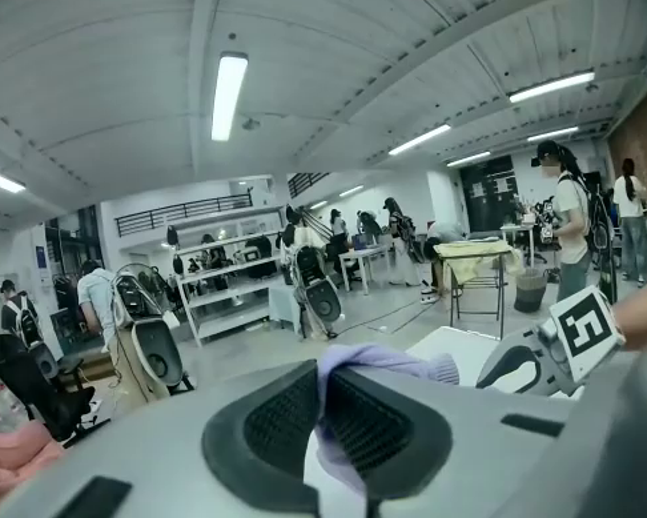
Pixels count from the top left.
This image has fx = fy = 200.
From the camera's point of view, which is nearer: point 437,176 or point 348,280?

point 348,280

How far does point 410,290 lie from the point of view of this shot, in metres? Leave out the unit.

3.21

Has point 330,117 got more than 5 metres of space between it and the camera? (Y/N)

N

From this vantage point, how far off is point 261,354, in metres? Leave out the unit.

2.13

Please tell me the depth of point 338,321 as seen from the camera. [metres] Leave out the unit.

2.66

